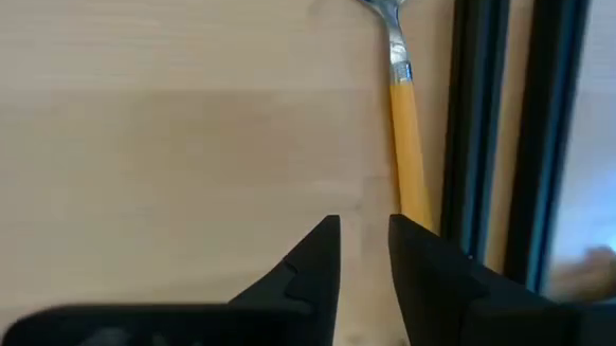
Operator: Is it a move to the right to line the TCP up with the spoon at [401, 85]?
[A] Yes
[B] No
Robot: [A] Yes
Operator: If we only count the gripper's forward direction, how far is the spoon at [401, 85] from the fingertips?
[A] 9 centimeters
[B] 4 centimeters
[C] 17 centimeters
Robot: [A] 9 centimeters
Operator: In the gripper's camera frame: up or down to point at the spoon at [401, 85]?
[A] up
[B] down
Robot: [A] up
